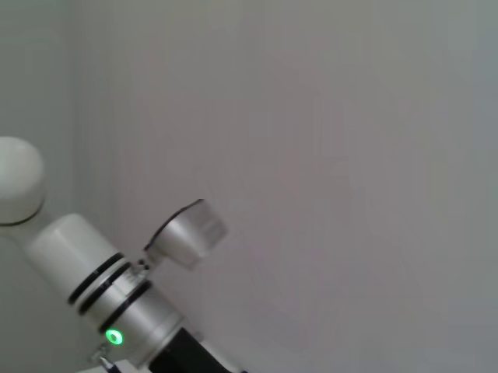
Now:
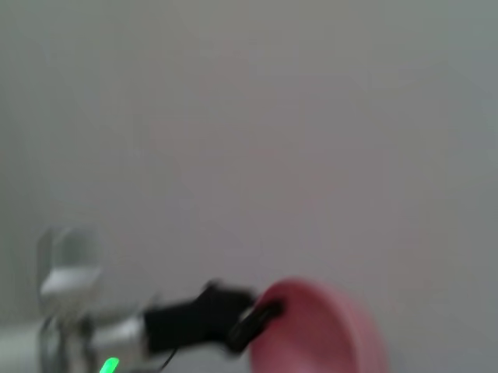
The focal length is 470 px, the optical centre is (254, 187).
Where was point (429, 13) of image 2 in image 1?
out of view
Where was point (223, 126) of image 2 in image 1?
[346, 66]
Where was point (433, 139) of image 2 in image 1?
out of view
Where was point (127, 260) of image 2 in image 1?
[190, 182]
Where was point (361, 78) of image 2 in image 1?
out of view
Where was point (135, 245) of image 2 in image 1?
[202, 170]
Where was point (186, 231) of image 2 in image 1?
[263, 174]
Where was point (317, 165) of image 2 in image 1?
[458, 152]
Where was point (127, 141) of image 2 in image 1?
[222, 51]
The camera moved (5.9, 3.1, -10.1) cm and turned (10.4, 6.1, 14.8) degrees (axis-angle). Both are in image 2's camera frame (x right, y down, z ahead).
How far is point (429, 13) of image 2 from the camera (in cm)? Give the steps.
Same point in image 1: out of view, so can't triangulate
Depth by eye ≈ 43.3 cm
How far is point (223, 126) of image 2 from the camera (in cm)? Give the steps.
Same point in image 1: (346, 66)
Lens distortion: small
With the camera's turn undone = (346, 66) rotated by (-10.4, -6.1, -14.8) degrees = (272, 142)
Disparity in x = 272 - 223 = 49 px
Pixels from centre = 272 - 254 = 18 px
Depth = (focal length · move right - pixels from centre · move ahead) / disparity = (470 · 5.9 - 18 · (-10.1)) / 49 = (2773 - (-181.8)) / 49 = 2954.8 / 49 = 60.3 cm
